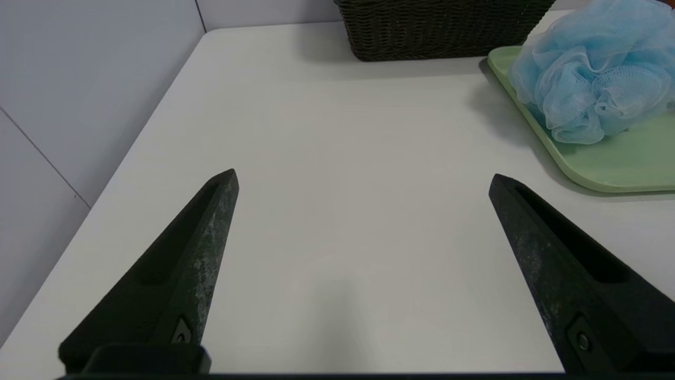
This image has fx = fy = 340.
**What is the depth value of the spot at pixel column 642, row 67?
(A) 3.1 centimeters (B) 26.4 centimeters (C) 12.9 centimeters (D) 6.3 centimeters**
B

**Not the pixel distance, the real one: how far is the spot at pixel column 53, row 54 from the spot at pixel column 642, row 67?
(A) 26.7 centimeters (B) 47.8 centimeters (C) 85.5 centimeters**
B

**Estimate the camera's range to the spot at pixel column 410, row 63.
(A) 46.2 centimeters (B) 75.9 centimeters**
A

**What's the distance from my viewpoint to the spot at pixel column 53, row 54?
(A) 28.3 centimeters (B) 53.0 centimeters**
A

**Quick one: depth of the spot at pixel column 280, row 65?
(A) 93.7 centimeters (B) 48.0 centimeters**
B

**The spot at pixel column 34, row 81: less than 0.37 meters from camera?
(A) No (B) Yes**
B

